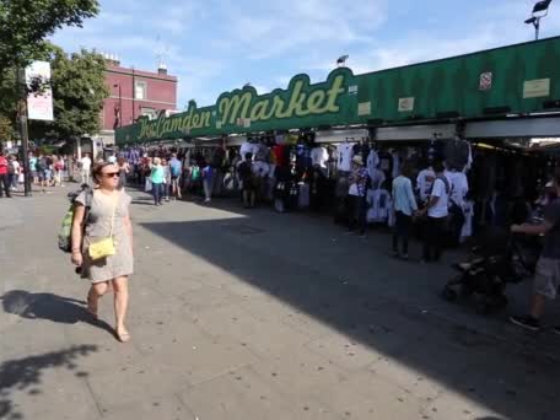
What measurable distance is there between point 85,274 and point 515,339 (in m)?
4.20

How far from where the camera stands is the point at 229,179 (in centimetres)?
1644

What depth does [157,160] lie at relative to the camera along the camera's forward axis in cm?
1369

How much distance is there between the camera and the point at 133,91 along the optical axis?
48.3 m

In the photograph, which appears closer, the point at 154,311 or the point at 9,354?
the point at 9,354

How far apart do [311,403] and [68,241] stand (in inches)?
106

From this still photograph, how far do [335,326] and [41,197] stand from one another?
51.4 ft

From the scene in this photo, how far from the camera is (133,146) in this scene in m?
27.8

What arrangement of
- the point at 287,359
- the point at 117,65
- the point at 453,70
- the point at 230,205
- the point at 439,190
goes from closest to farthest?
the point at 287,359 < the point at 439,190 < the point at 453,70 < the point at 230,205 < the point at 117,65

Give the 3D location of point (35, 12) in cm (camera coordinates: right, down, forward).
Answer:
(-435, -352, 774)

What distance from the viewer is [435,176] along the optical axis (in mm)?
7331

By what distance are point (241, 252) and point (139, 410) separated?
455 cm

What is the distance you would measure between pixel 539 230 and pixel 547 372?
4.44ft

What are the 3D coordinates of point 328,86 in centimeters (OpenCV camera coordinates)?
(130, -327, 1093)

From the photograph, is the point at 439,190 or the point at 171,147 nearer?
the point at 439,190

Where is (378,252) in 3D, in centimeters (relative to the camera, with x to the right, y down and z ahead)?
(183, 78, 754)

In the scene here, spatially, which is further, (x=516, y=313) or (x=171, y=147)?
(x=171, y=147)

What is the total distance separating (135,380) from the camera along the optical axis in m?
3.28

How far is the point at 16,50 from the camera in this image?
26.3 feet

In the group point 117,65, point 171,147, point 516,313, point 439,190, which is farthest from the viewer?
point 117,65

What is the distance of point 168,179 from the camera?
15.4 meters

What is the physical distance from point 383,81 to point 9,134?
27.4 m

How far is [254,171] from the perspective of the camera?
43.1ft
